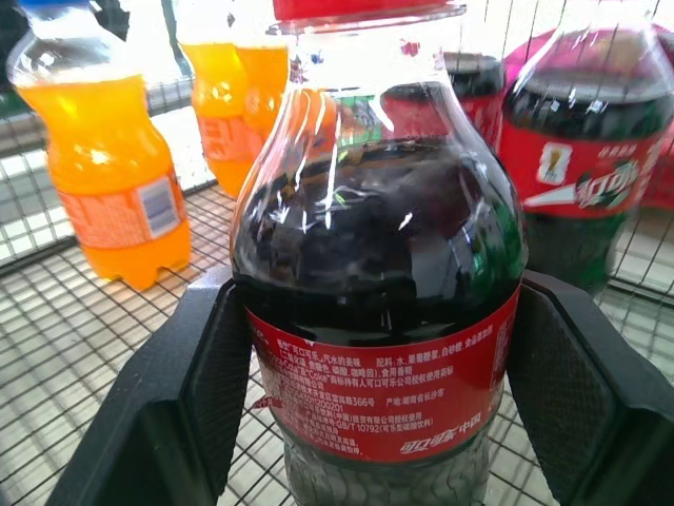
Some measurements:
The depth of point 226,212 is 345 millimetres.
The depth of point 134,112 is 222 millimetres.
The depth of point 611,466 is 60 millimetres.
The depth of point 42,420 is 194 millimetres.
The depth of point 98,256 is 232 millimetres.
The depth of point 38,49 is 191 millimetres.
